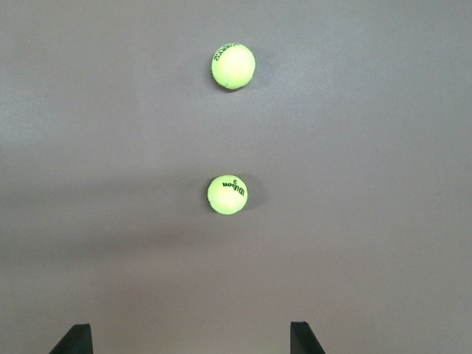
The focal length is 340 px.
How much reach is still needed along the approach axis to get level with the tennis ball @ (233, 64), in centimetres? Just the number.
37.1
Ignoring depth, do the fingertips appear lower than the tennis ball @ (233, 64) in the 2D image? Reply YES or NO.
YES.
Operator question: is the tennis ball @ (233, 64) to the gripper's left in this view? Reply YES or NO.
NO.
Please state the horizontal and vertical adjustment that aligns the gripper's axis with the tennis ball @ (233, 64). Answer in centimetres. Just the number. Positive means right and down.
4.5, -23.1
